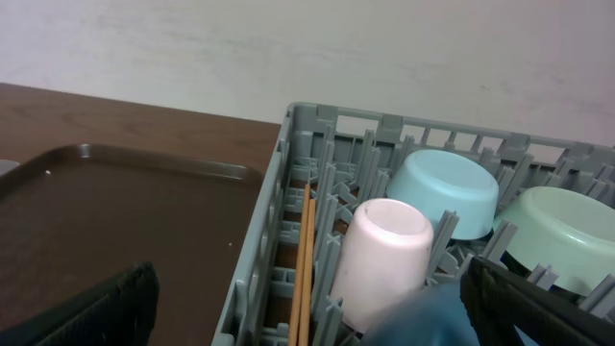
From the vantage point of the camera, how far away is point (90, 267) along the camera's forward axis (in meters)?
0.282

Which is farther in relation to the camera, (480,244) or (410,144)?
(410,144)

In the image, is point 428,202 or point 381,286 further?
point 428,202

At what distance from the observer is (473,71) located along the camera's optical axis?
548mm

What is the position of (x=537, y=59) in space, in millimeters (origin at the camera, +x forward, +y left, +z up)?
(531, -400, 193)

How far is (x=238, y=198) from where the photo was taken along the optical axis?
400 millimetres

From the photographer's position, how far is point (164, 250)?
0.312 meters

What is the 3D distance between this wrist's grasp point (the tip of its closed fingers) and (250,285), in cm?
10.7

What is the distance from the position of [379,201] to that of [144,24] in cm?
54.5

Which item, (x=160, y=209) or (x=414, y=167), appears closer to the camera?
(x=414, y=167)

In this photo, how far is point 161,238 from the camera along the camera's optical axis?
1.064ft

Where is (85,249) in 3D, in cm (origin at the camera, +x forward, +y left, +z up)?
(29.9, 21.3, -7.5)

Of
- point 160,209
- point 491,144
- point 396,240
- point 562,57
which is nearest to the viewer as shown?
point 396,240

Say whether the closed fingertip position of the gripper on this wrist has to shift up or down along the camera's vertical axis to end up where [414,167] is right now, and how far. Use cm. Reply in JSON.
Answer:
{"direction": "up", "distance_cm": 3.9}

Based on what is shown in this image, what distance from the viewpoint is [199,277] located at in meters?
0.289

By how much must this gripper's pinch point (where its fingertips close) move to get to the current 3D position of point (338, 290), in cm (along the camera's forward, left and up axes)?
(13.8, -2.6, -5.4)

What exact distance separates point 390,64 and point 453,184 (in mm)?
321

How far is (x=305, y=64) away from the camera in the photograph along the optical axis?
0.566 metres

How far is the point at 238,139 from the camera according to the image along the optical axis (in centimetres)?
54.6

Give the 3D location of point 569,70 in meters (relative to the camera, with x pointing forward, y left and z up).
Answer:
(0.535, -0.458, 0.175)

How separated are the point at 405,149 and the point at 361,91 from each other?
18.0cm

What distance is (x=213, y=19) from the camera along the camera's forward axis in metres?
0.540

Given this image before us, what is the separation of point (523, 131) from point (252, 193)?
0.531m

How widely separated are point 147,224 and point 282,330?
0.197 meters

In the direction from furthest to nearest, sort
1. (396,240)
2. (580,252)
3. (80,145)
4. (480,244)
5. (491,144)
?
1. (491,144)
2. (80,145)
3. (480,244)
4. (580,252)
5. (396,240)

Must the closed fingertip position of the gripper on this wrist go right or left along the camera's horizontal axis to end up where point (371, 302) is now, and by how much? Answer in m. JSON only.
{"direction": "right", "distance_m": 0.047}

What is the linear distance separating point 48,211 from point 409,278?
1.223ft
